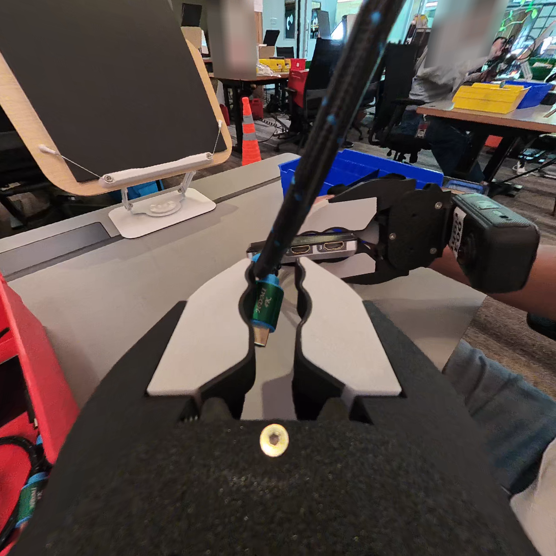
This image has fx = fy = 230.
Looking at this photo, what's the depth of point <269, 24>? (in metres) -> roughly 4.995 m
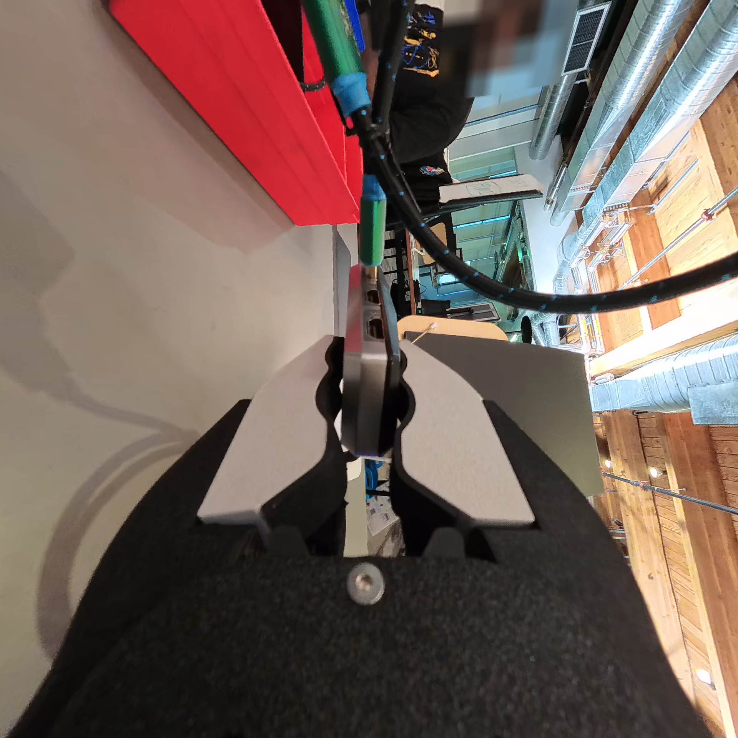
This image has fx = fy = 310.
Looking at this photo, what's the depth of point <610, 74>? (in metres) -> roughly 3.163 m
